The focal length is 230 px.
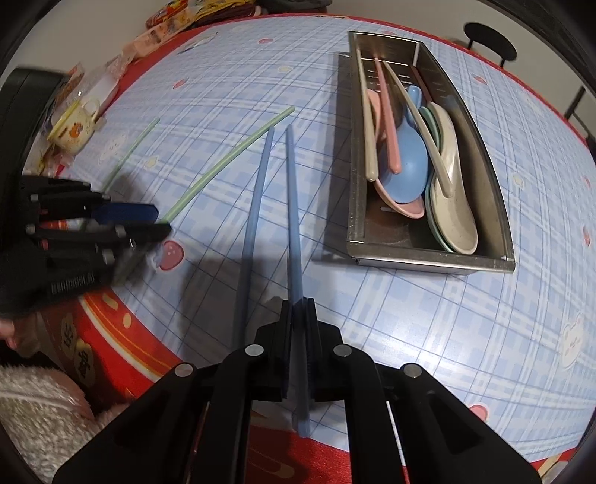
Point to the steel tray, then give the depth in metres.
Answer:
[432,257], 0.090 metres

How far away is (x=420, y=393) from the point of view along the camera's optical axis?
5.3cm

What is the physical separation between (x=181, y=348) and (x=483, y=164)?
0.771ft

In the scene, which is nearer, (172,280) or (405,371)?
(405,371)

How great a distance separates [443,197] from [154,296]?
0.210 m

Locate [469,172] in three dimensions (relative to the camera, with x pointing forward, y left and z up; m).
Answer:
(0.119, -0.120, 0.052)

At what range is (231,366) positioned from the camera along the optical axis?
67 mm

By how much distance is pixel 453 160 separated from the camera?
12.3cm

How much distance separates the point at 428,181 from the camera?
0.126 metres

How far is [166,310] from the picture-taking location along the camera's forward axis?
142mm

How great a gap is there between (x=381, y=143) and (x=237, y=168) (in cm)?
11.1

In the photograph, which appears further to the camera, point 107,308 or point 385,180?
point 107,308

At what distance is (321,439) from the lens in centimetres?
10.2

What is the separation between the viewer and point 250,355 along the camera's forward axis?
0.242ft

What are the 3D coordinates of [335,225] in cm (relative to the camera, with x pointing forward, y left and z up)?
(14.4, -2.5, 1.4)

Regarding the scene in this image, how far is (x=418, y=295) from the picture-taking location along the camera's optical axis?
0.403 feet

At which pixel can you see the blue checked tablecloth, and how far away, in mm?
[428, 335], 114 mm

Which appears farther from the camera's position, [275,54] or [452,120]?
[275,54]

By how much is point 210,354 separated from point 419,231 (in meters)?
0.158
